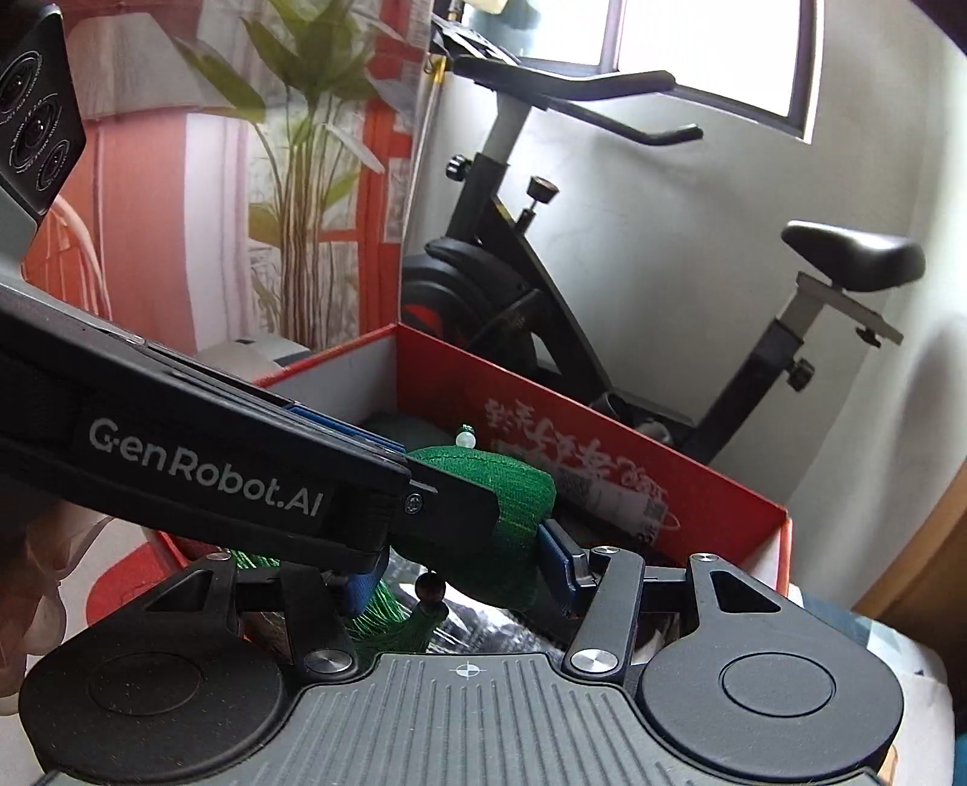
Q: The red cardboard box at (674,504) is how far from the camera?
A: approx. 252 mm
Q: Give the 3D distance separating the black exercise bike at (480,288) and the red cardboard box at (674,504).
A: approx. 653 mm
